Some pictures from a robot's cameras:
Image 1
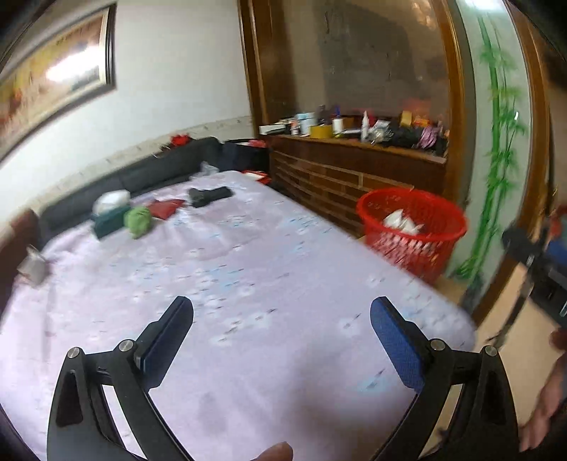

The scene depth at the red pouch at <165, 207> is 52.8 cm.
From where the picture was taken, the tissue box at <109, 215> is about 45.9 cm away.
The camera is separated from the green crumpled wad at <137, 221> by 42.1 cm.
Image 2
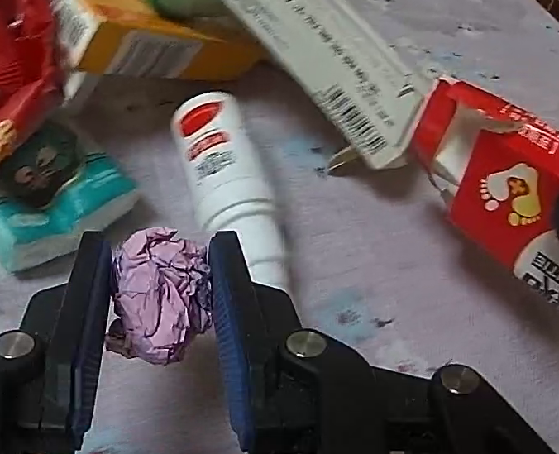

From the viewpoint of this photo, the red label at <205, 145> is 18.3 cm away.
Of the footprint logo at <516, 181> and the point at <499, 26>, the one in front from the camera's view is the footprint logo at <516, 181>.
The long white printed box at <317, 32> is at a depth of 19.3 cm.
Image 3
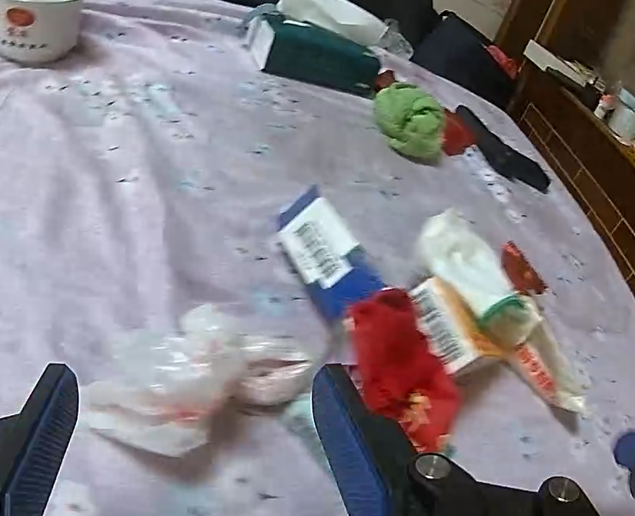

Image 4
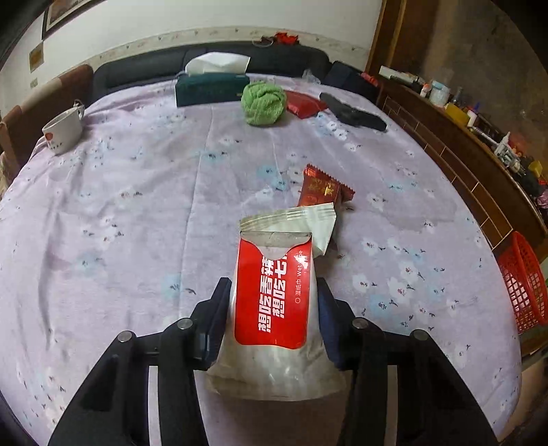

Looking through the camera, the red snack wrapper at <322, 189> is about 16.7 cm away.
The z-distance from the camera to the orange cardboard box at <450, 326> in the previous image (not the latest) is 21.4 cm.
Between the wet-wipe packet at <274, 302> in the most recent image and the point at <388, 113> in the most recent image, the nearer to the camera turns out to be the wet-wipe packet at <274, 302> in the most recent image.
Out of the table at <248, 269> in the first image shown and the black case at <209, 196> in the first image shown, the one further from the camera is the black case.
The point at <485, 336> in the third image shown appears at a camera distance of 24.5 cm.
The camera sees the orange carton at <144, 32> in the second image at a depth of 17.7 cm.
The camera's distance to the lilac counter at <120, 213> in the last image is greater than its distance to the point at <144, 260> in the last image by 2.3 cm.
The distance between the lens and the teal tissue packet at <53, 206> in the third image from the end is 16.2 cm.
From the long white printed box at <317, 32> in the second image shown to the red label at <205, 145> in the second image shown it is 6.5 cm.
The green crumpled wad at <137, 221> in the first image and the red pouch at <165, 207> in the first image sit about 11.6 cm from each other.
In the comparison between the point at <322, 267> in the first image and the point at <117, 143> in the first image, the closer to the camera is the point at <322, 267> in the first image.
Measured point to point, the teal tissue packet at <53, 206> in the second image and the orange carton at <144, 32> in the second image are 7.4 cm apart.
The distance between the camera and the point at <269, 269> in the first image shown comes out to 29.9 cm.
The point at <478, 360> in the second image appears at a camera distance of 18.7 cm.
